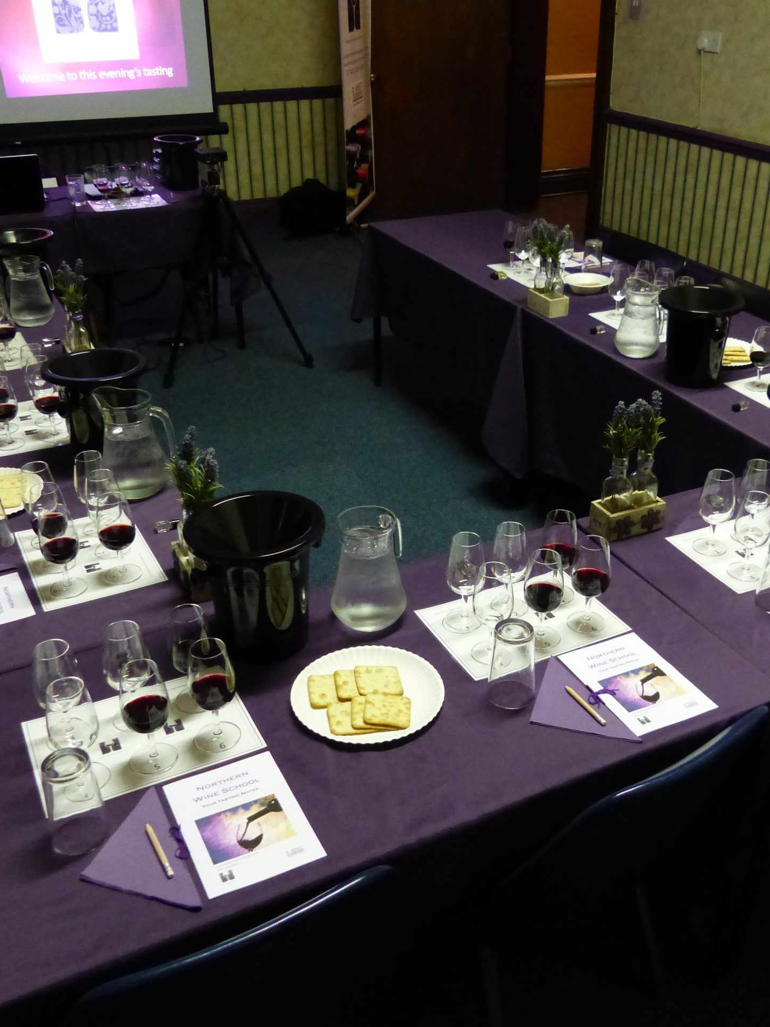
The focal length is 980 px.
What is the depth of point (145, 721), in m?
1.501
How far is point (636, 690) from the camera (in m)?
1.665
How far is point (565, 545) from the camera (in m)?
1.850
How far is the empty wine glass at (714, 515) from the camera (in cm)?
201.2
